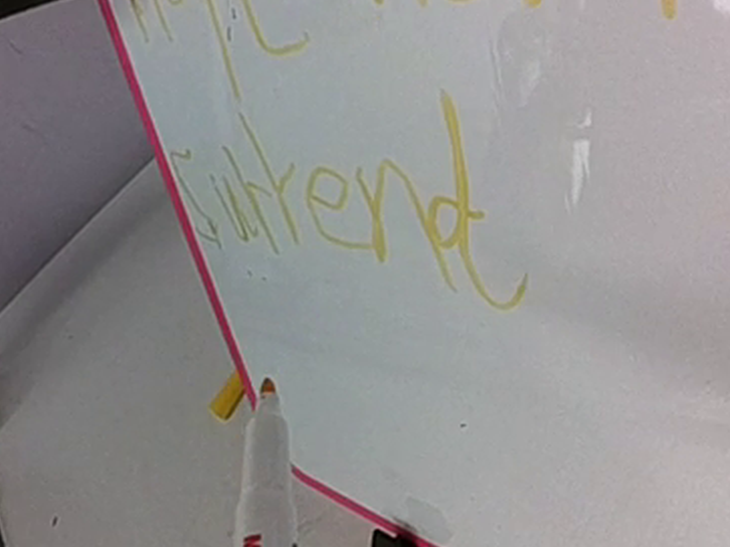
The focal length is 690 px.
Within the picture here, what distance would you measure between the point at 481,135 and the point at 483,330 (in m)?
0.058

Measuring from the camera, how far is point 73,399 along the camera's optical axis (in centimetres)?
50.2

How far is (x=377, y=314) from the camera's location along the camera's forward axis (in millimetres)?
215

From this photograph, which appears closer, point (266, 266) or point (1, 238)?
point (266, 266)

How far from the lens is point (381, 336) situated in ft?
0.724

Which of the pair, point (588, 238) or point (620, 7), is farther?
point (588, 238)

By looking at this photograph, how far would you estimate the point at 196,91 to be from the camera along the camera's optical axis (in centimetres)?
21.5

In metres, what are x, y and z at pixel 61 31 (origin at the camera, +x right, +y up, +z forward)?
(-0.299, 0.246, 0.620)

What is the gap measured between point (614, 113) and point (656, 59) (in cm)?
1.7

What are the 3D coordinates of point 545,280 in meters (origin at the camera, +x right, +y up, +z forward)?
(0.045, -0.002, 0.167)

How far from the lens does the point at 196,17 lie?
0.641 ft

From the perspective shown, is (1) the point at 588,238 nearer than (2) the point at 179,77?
Yes

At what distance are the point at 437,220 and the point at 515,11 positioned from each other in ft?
0.205

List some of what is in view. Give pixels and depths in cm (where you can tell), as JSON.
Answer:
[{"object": "white marker", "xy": [266, 535], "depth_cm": 10.3}, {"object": "whiteboard", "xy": [646, 334], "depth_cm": 15.2}, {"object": "small yellow cap", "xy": [226, 395]}]

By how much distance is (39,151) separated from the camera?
0.651 meters

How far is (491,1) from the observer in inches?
5.29

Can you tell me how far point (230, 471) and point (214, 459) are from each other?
16 millimetres

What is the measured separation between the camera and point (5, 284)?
2.224ft
